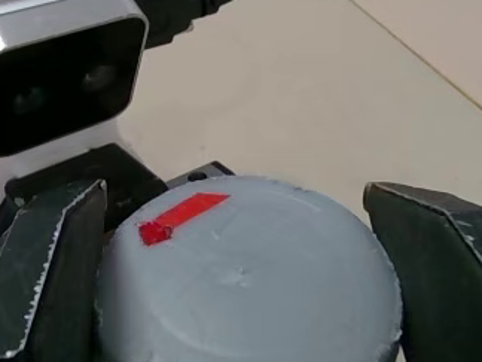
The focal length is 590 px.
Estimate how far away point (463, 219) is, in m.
0.076
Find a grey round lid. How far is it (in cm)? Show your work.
Location: (249, 304)
Endpoints: (97, 296), (398, 336)
Size in pixels = √((398 - 97)² + (336 - 296)²) = 304 px
Physical size ≈ 4.3 cm
Distance = focal length · physical size / size in pixels = 590 · 4.3 / 304 = 8.3 cm
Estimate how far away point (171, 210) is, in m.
0.099
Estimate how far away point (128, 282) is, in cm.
8.8
